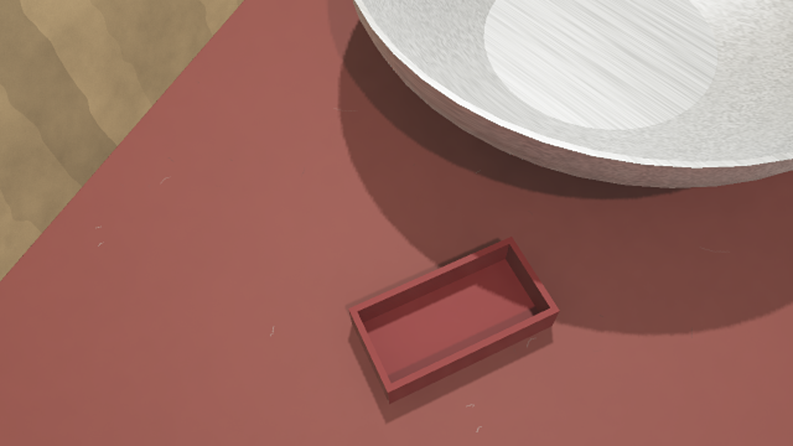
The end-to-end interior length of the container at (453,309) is 67 millimeters.
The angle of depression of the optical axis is 60°.
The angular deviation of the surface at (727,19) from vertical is 62°.
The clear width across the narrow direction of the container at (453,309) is 31 millimeters.
